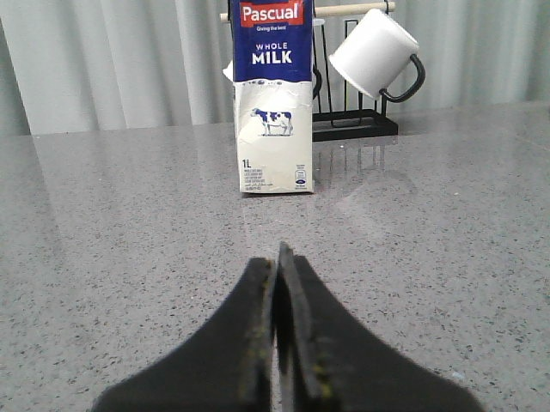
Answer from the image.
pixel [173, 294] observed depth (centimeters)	28
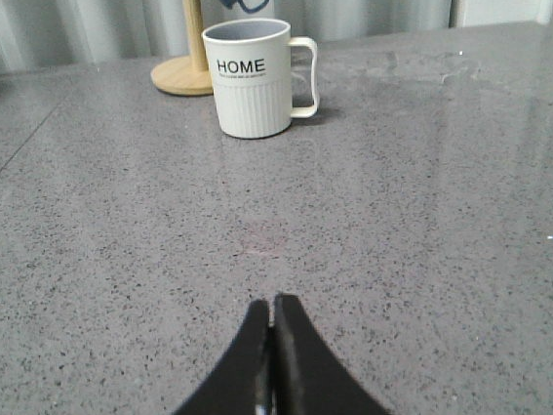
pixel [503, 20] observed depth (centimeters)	74
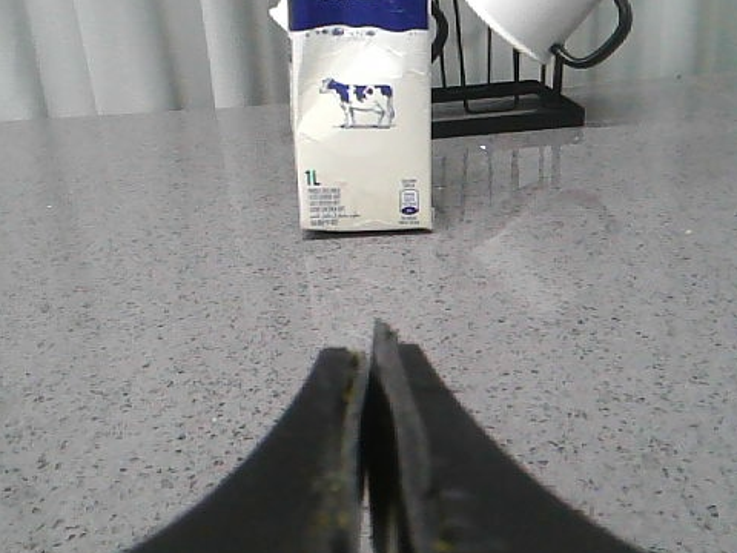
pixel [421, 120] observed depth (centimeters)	39
